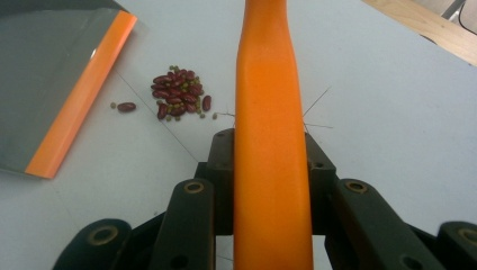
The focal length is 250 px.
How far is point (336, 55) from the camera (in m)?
0.264
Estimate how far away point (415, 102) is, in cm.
23.9
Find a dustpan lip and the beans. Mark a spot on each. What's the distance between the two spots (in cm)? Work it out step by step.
Dustpan lip: pixel (84, 93), depth ≈ 20.2 cm
Beans: pixel (178, 95), depth ≈ 22.0 cm
Offset in the image plane ≈ 7.4 cm
Depth offset = 22.0 - 20.2 = 1.8 cm
Straight-line distance = sqrt(offset in the image plane^2 + depth offset^2) = sqrt(7.4^2 + 1.8^2) = 7.6 cm
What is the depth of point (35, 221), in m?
0.166
